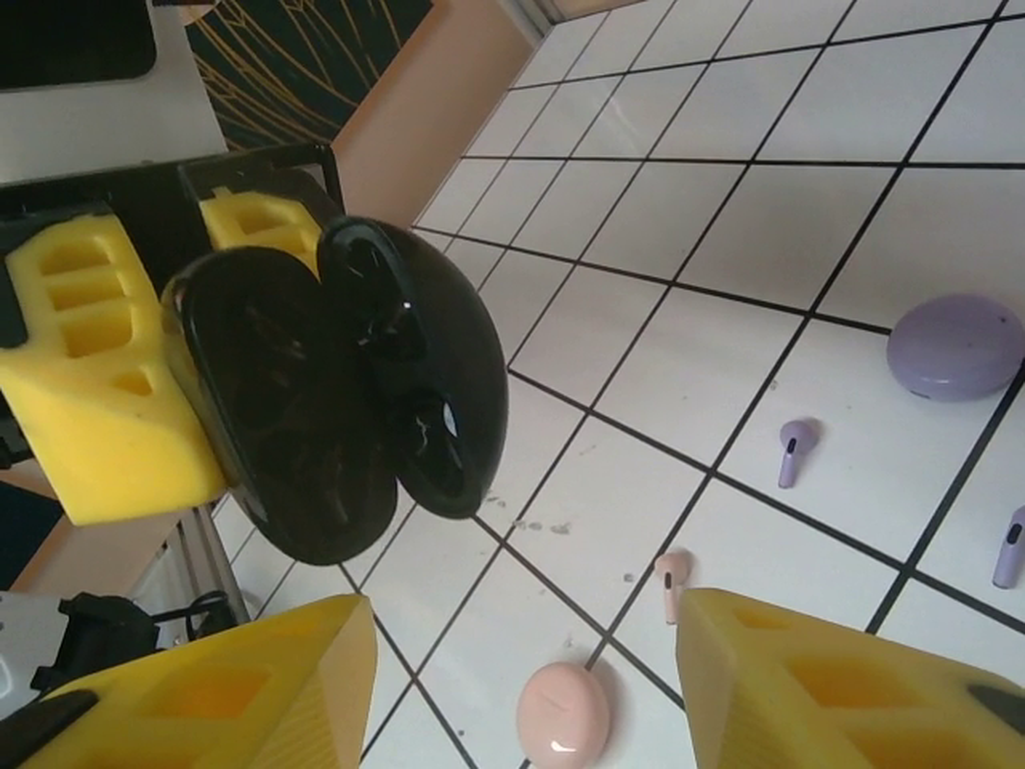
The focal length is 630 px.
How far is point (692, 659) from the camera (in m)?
0.086
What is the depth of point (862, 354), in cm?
30.7
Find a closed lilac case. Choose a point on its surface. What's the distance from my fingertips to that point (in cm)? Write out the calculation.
Where the fingertips would meet: at (526, 624), depth ≈ 9.3 cm
Closed lilac case: at (958, 346), depth ≈ 26.1 cm
Ahead = object depth − fingertip depth = 26.1 − 9.3 = 16.8 cm
Right of the fingertips ≈ 18.4 cm
Down from the fingertips ≈ -5.3 cm
Distance = √(ahead² + right² + down²) = √(16.8² + 18.4² + (-5.3)²) = 25.5 cm
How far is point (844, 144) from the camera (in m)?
0.377
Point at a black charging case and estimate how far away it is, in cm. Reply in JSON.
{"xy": [337, 401], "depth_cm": 9.3}
